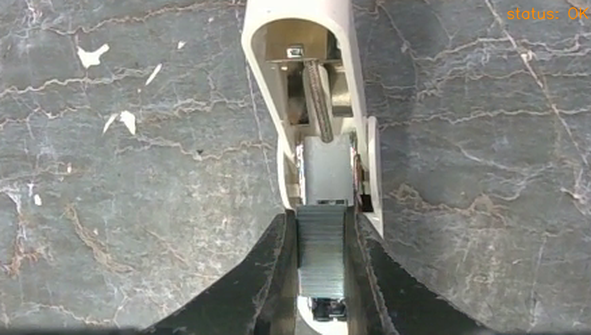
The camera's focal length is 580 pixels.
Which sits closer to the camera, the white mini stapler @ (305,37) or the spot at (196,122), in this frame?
Should be the white mini stapler @ (305,37).

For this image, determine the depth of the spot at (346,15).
About 11.6 cm from the camera.

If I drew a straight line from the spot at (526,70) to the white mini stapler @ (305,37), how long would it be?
My estimate is 8.5 cm.

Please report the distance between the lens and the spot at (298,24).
About 11.7 cm.

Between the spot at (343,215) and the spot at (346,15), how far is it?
My estimate is 5.5 cm.

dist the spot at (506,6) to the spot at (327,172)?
I get 7.4 cm.

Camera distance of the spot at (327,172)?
Somewhere near 16.1 cm.

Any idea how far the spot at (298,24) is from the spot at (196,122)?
Estimated: 8.1 cm.

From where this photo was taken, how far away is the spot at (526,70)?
The camera is 17.0 cm from the spot at (526,70).

